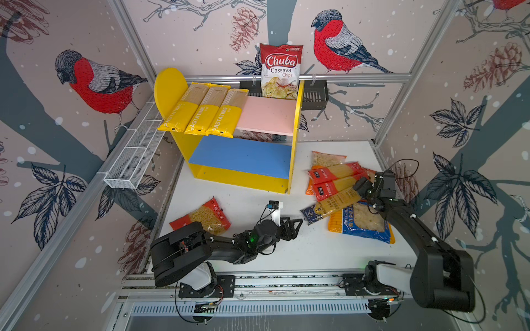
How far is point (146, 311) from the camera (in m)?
0.70
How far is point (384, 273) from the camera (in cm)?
61.3
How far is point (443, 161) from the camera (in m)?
0.78
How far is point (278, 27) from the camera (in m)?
0.82
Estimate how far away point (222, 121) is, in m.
0.71
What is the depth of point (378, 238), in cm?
82.8
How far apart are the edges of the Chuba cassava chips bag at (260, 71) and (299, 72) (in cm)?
17.0
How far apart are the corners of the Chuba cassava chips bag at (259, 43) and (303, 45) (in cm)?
18.7
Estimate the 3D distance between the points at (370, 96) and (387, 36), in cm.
28.4
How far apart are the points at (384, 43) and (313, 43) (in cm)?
30.2
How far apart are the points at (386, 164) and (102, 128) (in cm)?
135.7
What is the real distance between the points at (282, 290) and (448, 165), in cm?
78.1
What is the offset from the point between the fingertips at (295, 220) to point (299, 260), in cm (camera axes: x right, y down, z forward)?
1.7, 16.4, 0.3
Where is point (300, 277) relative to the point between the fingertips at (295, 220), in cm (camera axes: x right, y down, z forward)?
1.5, 21.0, -3.4
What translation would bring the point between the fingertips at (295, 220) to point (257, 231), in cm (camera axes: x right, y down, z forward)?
-14.3, -2.1, -18.6
